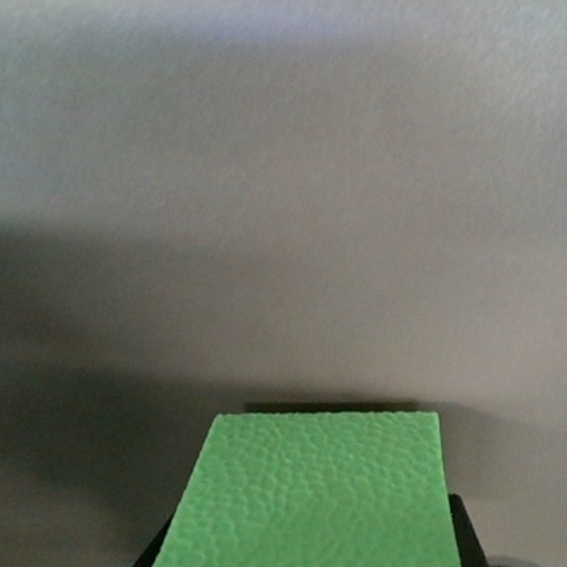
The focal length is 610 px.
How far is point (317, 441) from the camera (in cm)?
15.1
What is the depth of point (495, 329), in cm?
16.1
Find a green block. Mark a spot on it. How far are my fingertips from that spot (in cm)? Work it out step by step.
Where the fingertips would meet: at (322, 519), depth ≈ 16.4 cm
Green block: at (307, 558), depth ≈ 11.8 cm
Ahead = object depth - fingertip depth = 11.8 - 16.4 = -4.6 cm
Right of the fingertips ≈ 0.0 cm
Down from the fingertips ≈ -0.9 cm
Straight-line distance = sqrt(ahead^2 + right^2 + down^2) = sqrt((-4.6)^2 + 0.0^2 + (-0.9)^2) = 4.7 cm
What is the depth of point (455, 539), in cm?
12.6
